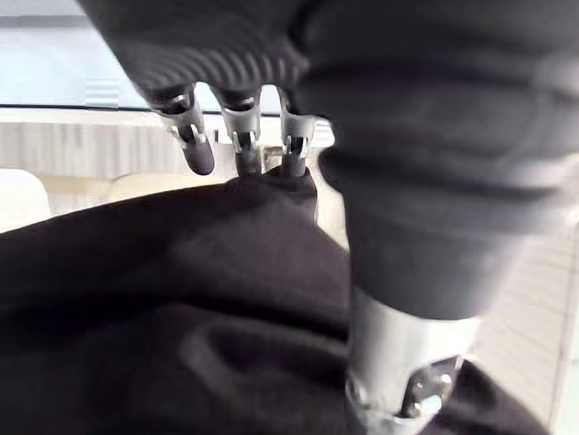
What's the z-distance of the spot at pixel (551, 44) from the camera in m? 0.039 m
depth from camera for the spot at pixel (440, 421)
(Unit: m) 0.098 m
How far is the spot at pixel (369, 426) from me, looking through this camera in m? 0.080 m
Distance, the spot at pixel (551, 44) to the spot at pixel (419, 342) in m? 0.056 m
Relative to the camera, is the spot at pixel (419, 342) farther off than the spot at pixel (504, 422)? no
